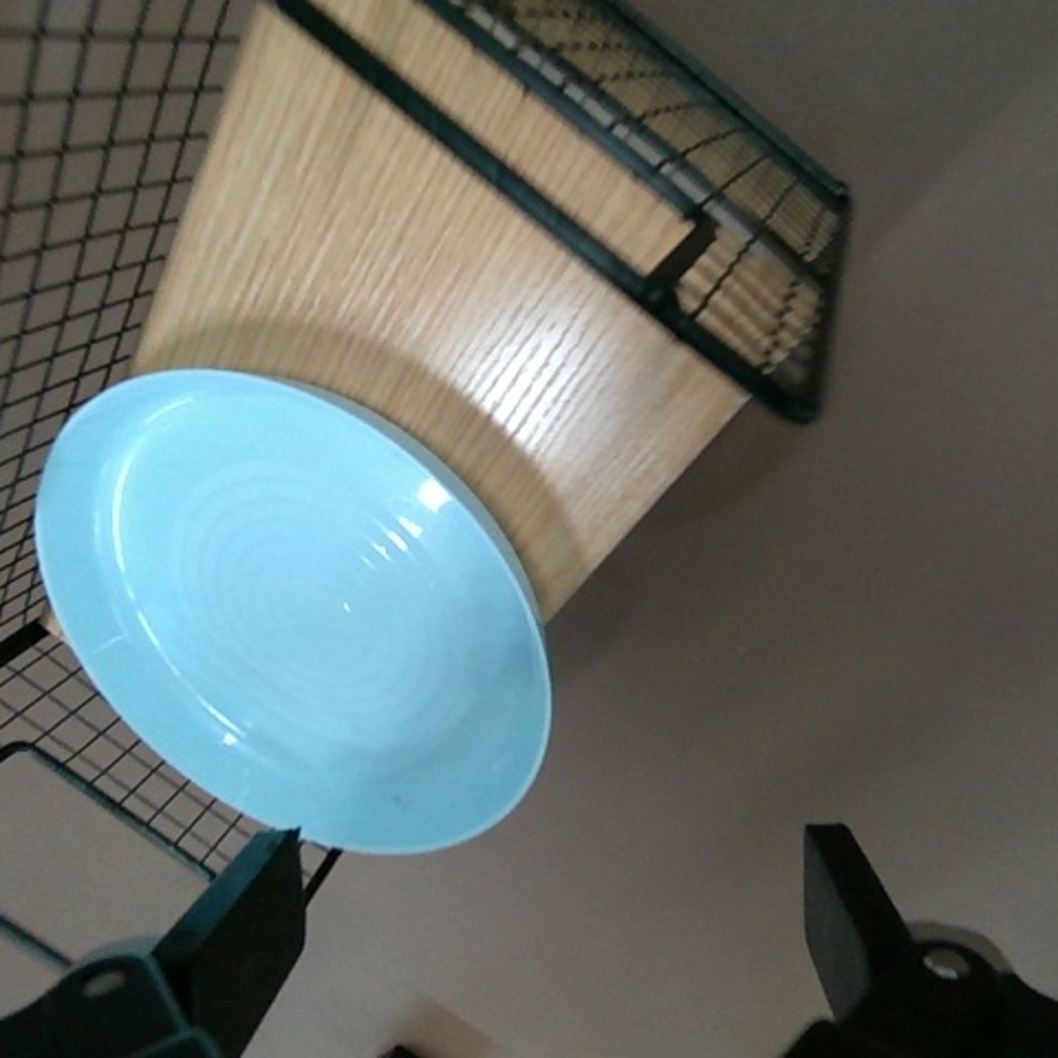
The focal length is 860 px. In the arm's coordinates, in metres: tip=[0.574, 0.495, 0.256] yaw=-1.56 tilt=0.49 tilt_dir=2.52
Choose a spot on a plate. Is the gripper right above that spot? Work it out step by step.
Plate: pixel (281, 585)
Going straight down, the gripper lands at: (756, 393)
Gap right in the image ≈ -0.136 m
Gap up in the image ≈ -0.024 m
Image right, in the arm's axes = (cos(yaw), sin(yaw)) = (cos(-1.56), sin(-1.56)) = (0.011, -1.000)
Image up, in the arm's axes = (-sin(yaw), cos(yaw)) = (1.000, 0.011)
Move = gap right · image right + gap up · image up = -0.136 · (0.011, -1.000) + (-0.024) · (1.000, 0.011) = (-0.025, 0.136) m
Goal = tip + move = (0.574, 0.495) + (-0.025, 0.136) = (0.549, 0.631) m
Length of the move = √((-0.025)² + 0.136²) = 0.138 m
Lined up (within 0.02 m)? 0.138 ≥ 0.02, so no
